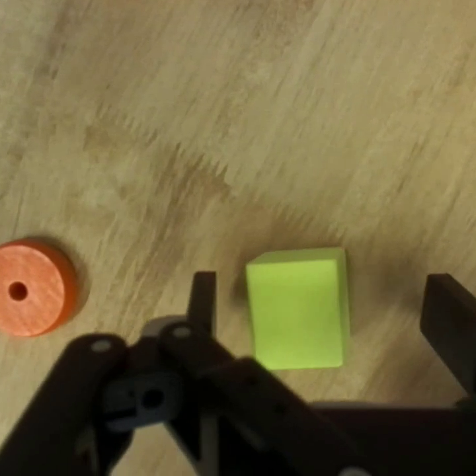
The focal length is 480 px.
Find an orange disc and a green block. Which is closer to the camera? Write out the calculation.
Orange disc: at (25, 275), depth: about 17.9 cm
Green block: at (295, 278), depth: about 14.3 cm
Compare the depths: 14.3 < 17.9
Closer: green block
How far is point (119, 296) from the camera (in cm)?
18.6
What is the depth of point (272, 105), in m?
0.170
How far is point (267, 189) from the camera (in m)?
0.174
